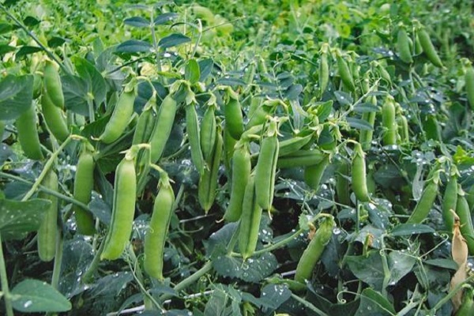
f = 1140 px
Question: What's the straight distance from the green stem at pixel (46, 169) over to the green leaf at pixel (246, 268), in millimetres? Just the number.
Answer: 182

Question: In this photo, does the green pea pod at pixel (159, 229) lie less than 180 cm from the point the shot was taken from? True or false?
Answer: True

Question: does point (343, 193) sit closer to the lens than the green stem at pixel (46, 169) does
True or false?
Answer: False

